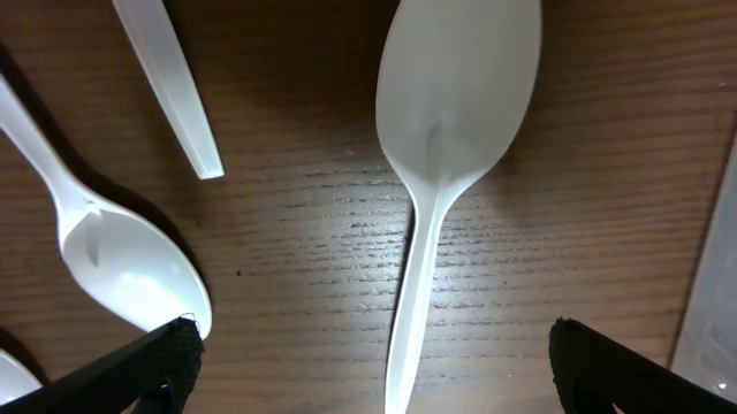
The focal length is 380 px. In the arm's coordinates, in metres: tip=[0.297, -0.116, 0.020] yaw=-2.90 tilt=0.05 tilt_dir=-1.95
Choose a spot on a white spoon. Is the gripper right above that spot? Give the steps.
White spoon: at (19, 383)
Going straight down, the gripper lands at: (365, 270)
Offset right in the image ≈ -0.129 m
Offset up in the image ≈ -0.047 m
Image right, in the arm's axes = (cos(yaw), sin(yaw)) = (cos(-2.90), sin(-2.90)) = (-0.971, -0.239)
Image up, in the arm's axes = (-sin(yaw), cos(yaw)) = (0.239, -0.971)
Move = offset right * image right + offset up * image up = -0.129 * (-0.971, -0.239) + (-0.047) * (0.239, -0.971) = (0.114, 0.076) m
Goal = tip + move = (0.297, -0.116) + (0.114, 0.076) = (0.411, -0.040) m
Distance to move = sqrt(0.114^2 + 0.076^2) = 0.137 m
Lined up (within 0.02 m)? 0.137 >= 0.02, so no
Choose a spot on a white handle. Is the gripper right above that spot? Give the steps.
White handle: at (408, 331)
Going straight down, the gripper lands at: (365, 270)
Offset right in the image ≈ 0.015 m
Offset up in the image ≈ -0.026 m
Image right, in the arm's axes = (cos(yaw), sin(yaw)) = (cos(-2.90), sin(-2.90)) = (-0.971, -0.239)
Image up, in the arm's axes = (-sin(yaw), cos(yaw)) = (0.239, -0.971)
Move = offset right * image right + offset up * image up = 0.015 * (-0.971, -0.239) + (-0.026) * (0.239, -0.971) = (-0.021, 0.022) m
Goal = tip + move = (0.297, -0.116) + (-0.021, 0.022) = (0.276, -0.094) m
Distance to move = sqrt((-0.021)^2 + 0.022^2) = 0.030 m
Lined up (within 0.02 m)? 0.030 >= 0.02, so no
